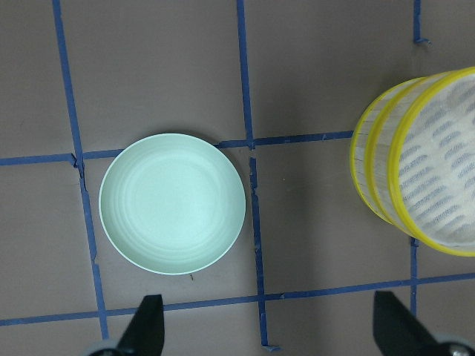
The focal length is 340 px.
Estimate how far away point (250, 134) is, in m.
0.488
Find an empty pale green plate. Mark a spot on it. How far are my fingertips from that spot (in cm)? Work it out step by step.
Where the fingertips would meet: at (266, 302), depth ~ 16.0 cm
Empty pale green plate: at (172, 202), depth ~ 49.4 cm
Ahead = object depth - fingertip depth = 49.4 - 16.0 = 33.4 cm
Right of the fingertips ~ -11.0 cm
Down from the fingertips ~ -2.2 cm
Total distance = sqrt(ahead**2 + right**2 + down**2) = sqrt(33.4**2 + (-11.0)**2 + (-2.2)**2) = 35.2 cm
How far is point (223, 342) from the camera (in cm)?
53.8
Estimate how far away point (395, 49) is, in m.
0.482
